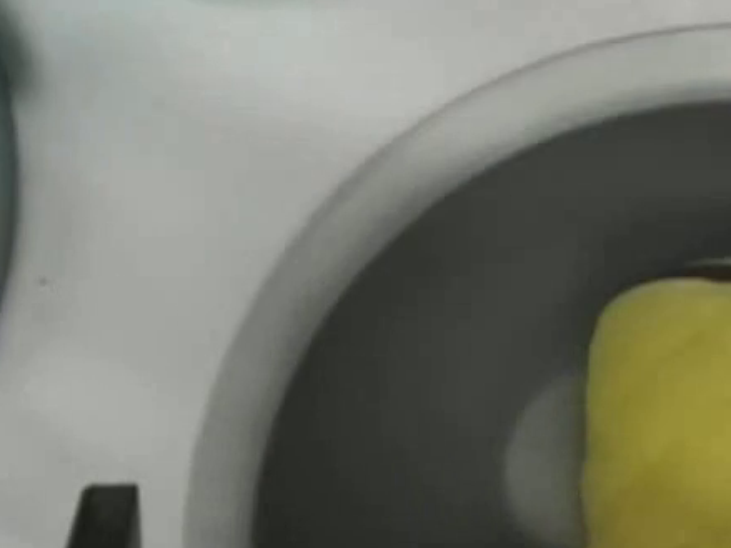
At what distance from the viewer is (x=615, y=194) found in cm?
20.6

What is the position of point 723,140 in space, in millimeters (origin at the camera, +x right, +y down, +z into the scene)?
(57, -21, 205)

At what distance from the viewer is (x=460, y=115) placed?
0.20 metres

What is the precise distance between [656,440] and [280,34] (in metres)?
0.09

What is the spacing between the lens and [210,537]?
19.8 cm

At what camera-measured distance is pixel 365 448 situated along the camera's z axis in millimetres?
205

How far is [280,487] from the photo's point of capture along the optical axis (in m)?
0.20

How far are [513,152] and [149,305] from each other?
2.62 inches

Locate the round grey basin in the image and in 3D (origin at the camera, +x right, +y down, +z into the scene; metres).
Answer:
(223, 497), at (-0.023, 0.037, 0.198)

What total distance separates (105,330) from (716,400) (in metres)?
0.10

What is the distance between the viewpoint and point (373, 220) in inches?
7.99

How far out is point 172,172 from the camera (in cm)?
20.9

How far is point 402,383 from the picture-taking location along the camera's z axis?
206mm

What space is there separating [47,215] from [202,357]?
0.04m

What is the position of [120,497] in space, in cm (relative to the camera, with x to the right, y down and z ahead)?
(-2.9, 2.7, 14.3)
